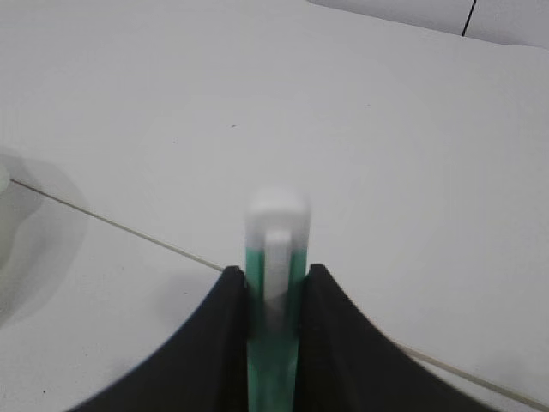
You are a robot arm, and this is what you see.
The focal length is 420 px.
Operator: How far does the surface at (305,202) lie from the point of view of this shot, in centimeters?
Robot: 36.0 centimeters
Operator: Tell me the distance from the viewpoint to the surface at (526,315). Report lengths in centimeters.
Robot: 28.8 centimeters
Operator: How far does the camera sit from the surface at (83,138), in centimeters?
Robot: 41.1 centimeters
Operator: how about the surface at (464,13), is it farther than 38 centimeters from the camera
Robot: yes
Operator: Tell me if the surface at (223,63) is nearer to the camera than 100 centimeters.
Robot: yes
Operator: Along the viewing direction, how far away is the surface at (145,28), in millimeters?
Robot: 619 millimeters
